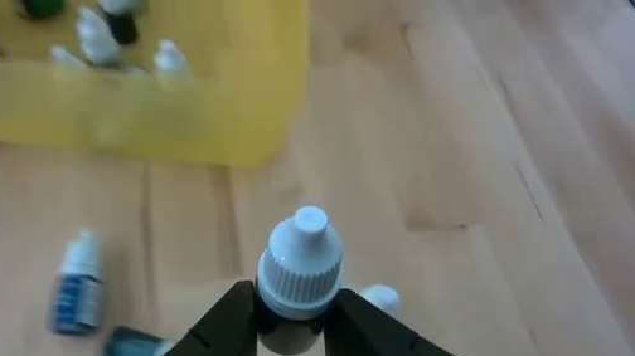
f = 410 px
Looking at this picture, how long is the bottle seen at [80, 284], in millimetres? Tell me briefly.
48 mm.
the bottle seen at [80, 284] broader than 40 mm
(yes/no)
no
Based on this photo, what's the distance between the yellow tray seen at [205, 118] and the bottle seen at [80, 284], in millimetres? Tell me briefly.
approx 92 mm
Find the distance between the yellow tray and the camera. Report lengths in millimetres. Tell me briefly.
Looks like 187 mm.
